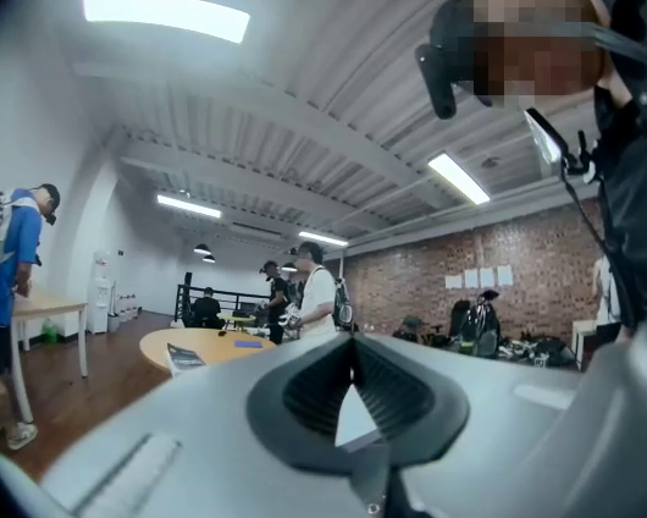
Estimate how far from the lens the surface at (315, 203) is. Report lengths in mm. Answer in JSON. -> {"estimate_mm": 2920}
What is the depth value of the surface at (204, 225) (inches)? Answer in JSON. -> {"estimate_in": 165.6}
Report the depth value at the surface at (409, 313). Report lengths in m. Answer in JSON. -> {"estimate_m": 3.108}
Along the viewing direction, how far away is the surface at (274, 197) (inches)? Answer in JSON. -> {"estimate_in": 102.9}
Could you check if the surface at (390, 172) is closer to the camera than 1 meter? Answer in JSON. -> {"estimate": false}
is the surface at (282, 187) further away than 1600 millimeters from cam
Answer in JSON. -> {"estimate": true}
